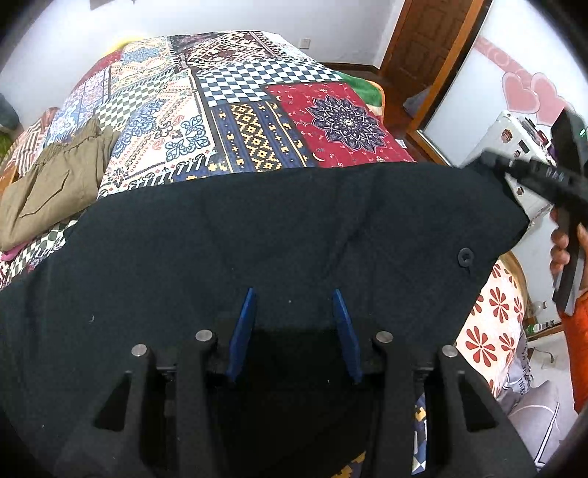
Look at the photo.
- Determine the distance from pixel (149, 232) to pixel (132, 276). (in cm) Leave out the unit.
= 3.3
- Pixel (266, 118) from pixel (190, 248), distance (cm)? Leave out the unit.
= 18.2
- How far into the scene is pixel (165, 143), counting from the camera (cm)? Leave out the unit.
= 20.4
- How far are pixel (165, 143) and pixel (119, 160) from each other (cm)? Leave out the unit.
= 6.1
